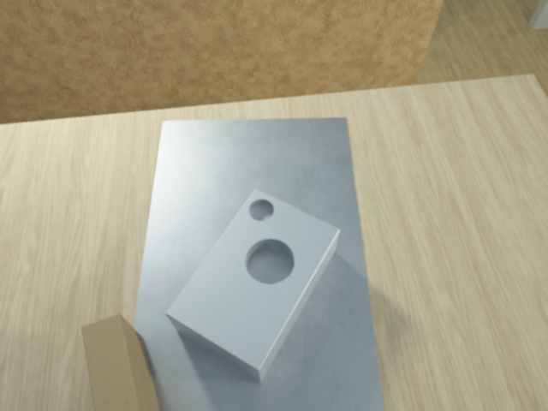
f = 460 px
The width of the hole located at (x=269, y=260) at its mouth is 1.6 inches.
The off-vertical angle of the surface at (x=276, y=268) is 90 deg.
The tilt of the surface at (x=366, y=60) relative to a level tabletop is 90 deg.
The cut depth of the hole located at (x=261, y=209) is 0.3 inches.
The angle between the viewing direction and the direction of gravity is 31 deg.
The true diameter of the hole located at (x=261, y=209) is 0.9 inches.
